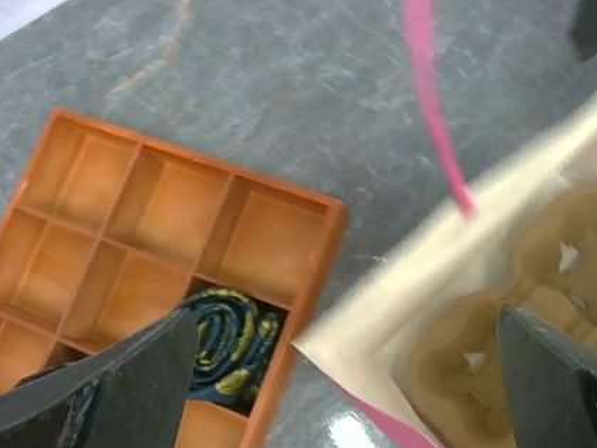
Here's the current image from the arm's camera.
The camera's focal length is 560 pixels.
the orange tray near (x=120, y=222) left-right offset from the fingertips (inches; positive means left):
7.4
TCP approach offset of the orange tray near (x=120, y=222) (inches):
9.2
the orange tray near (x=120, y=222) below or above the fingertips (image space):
above
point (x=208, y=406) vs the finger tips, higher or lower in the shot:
lower
